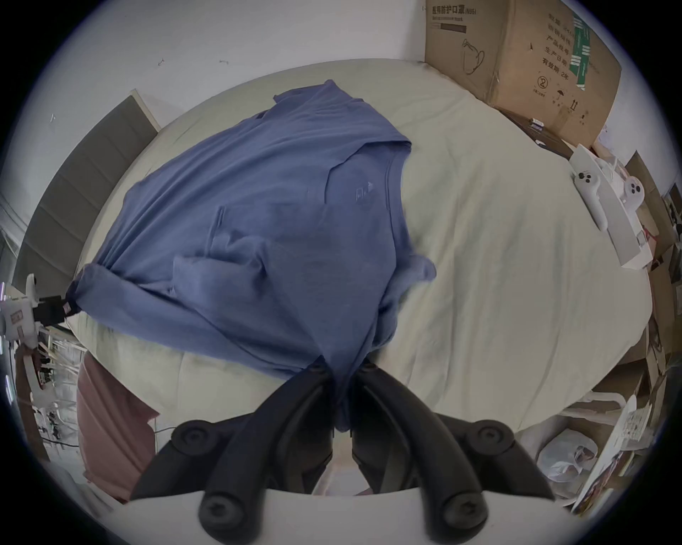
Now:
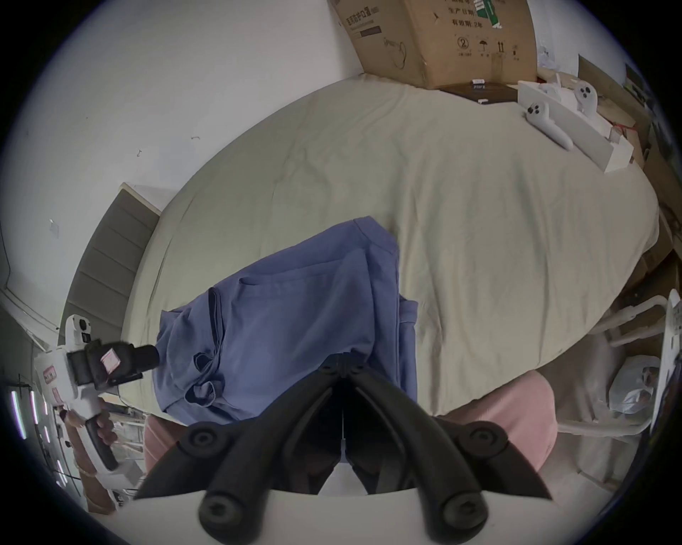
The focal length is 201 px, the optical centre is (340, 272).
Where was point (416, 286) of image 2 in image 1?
[433, 314]
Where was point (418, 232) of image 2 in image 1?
[452, 252]
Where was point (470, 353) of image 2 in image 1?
[464, 407]
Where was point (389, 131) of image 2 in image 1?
[442, 126]
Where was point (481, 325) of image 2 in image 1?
[484, 381]
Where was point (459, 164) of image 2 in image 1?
[507, 195]
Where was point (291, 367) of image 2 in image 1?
[252, 367]
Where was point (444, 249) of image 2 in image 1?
[474, 283]
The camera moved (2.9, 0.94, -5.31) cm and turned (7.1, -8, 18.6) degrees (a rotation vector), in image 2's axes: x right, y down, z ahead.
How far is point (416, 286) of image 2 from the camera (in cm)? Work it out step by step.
Match in image 1: (433, 314)
Lens distortion: too large to triangulate
Depth by eye ≈ 18.0 cm
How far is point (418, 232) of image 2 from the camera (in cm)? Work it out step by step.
Match in image 1: (452, 252)
Lens distortion: too large to triangulate
Depth by eye ≈ 20.1 cm
